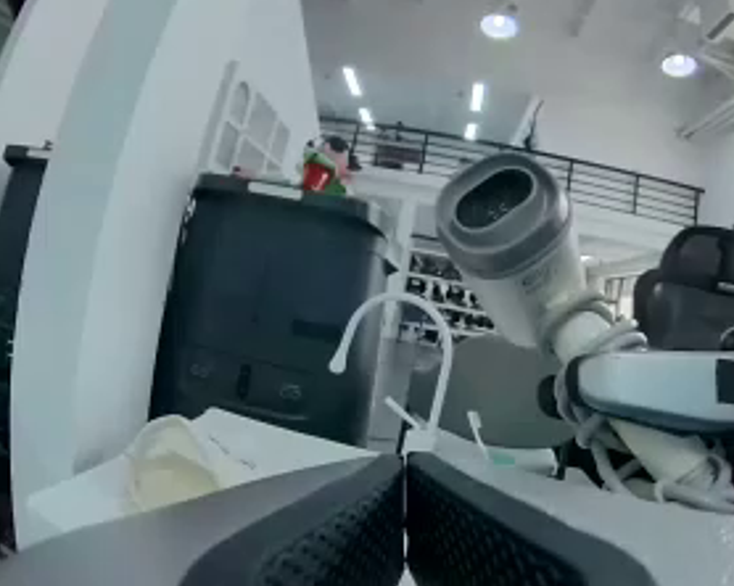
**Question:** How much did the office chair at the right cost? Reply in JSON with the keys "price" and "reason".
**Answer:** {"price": null, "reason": "The photo doesn't show what the chair cost."}

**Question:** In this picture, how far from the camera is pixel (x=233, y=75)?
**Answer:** Approximately 2112 mm.

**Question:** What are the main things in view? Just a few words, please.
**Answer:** Dark bin, plush toy, curved white spout, robot arm, cables, black chair, railing, ceiling lights, gripper fingers

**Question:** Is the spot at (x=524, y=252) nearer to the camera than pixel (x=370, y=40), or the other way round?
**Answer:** The spot at (x=524, y=252).

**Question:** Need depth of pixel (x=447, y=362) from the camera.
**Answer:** Approximately 701 mm.

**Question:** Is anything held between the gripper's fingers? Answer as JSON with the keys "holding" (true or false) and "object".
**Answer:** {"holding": false, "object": null}

